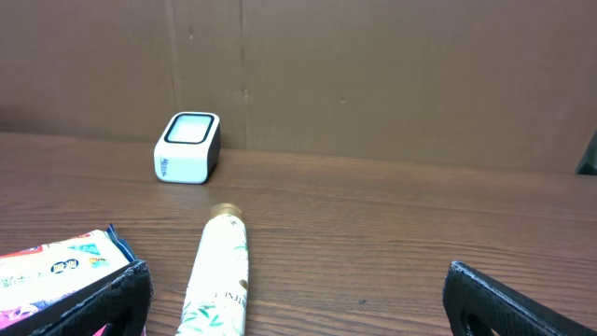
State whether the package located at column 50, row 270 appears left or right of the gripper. Looks like left.
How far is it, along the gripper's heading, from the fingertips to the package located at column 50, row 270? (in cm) I'd say 12.6 centimeters.
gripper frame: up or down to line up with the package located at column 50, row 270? You'd move down.
